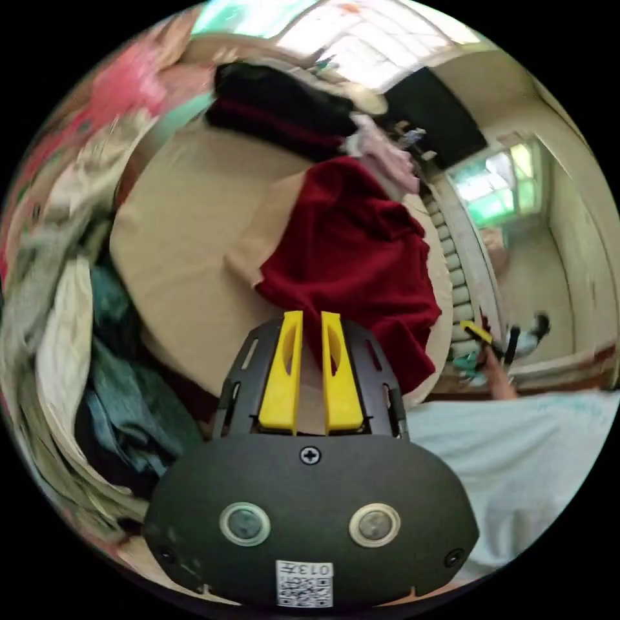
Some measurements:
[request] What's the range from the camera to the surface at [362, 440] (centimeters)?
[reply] 4.9 cm
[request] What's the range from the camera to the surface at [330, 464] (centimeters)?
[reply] 4.3 cm
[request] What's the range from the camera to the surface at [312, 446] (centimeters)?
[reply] 4.8 cm
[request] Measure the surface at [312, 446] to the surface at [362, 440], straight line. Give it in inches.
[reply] 0.6 in
